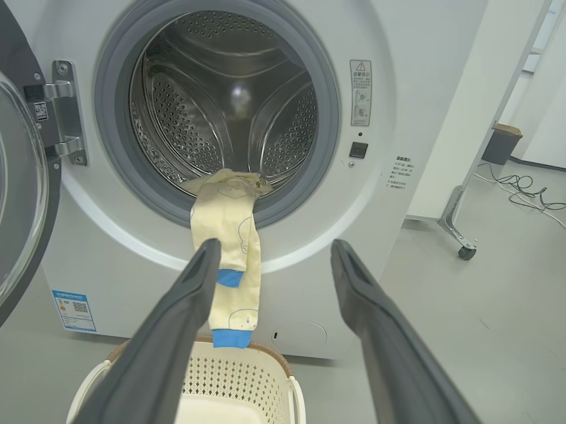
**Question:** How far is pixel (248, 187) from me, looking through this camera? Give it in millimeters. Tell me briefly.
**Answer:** From the lens, pixel (248, 187) is about 521 mm away.

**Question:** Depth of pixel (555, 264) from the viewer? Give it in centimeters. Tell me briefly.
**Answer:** In this image, the depth of pixel (555, 264) is roughly 120 cm.

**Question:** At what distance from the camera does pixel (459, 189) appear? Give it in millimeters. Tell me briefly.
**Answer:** Pixel (459, 189) is at a depth of 1197 mm.

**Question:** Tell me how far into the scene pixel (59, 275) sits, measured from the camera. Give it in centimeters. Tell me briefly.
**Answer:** Pixel (59, 275) is at a depth of 48 cm.

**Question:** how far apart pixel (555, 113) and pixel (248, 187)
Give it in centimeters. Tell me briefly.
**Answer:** Straight-line distance, pixel (555, 113) to pixel (248, 187): 355 cm.

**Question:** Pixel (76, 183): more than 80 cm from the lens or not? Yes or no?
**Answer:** no

